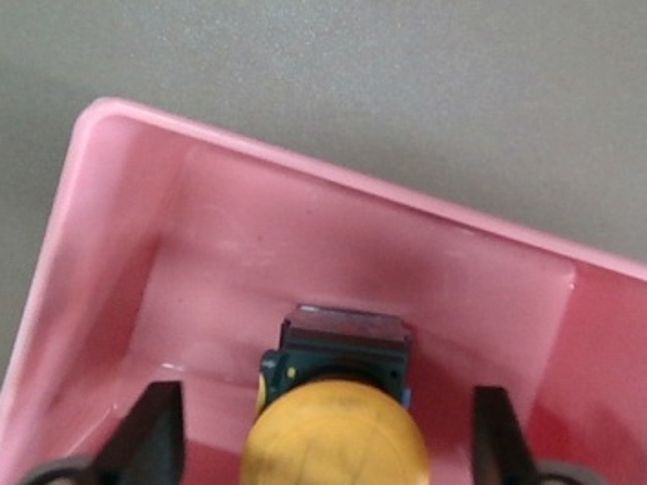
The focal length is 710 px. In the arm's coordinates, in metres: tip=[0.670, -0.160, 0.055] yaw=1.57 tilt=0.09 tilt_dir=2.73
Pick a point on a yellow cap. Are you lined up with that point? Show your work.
Yellow cap: at (335, 474)
Spot straight below the gripper: (332, 419)
Gap right in the picture ≈ 0.001 m
Gap up in the picture ≈ -0.001 m
Picture right, in the arm's axes = (cos(yaw), sin(yaw)) = (cos(1.57), sin(1.57)) = (0.001, 1.000)
Picture up, in the arm's axes = (-sin(yaw), cos(yaw)) = (-1.000, 0.001)
Move = gap right × picture right + gap up × picture up = 0.001 × (0.001, 1.000) + (-0.001) × (-1.000, 0.001) = (0.001, 0.001) m
Goal = tip + move = (0.670, -0.160) + (0.001, 0.001) = (0.671, -0.159) m
Length of the move = √(0.001² + 0.001²) = 0.001 m
Lined up (within 0.02 m)? 0.001 < 0.02, so yes
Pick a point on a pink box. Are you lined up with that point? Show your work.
Pink box: at (189, 233)
Spot straight below the gripper: (332, 419)
Gap right in the picture ≈ -0.044 m
Gap up in the picture ≈ 0.037 m
Picture right, in the arm's axes = (cos(yaw), sin(yaw)) = (cos(1.57), sin(1.57)) = (0.001, 1.000)
Picture up, in the arm's axes = (-sin(yaw), cos(yaw)) = (-1.000, 0.001)
Move = gap right × picture right + gap up × picture up = -0.044 × (0.001, 1.000) + 0.037 × (-1.000, 0.001) = (-0.037, -0.044) m
Goal = tip + move = (0.670, -0.160) + (-0.037, -0.044) = (0.633, -0.204) m
Length of the move = √((-0.037)² + (-0.044)²) = 0.057 m
Lined up (within 0.02 m)? 0.057 ≥ 0.02, so no
